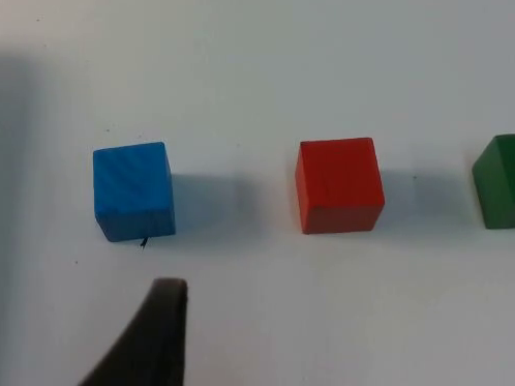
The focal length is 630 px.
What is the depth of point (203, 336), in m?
0.404
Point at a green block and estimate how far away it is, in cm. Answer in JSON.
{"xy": [510, 180], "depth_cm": 39.3}
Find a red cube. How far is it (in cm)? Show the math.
Pixel: (339, 184)
Edges: (337, 140), (342, 232)
Apparent span = √((342 − 337)² + (232 − 140)²) = 92 px
True span ≈ 6.3 cm
Depth = focal length × true span ÷ apparent span = 630 × 6.3 ÷ 92 = 43.1 cm
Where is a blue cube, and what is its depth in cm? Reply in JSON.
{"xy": [133, 190], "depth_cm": 40.1}
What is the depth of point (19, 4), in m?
0.542
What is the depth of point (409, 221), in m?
0.434
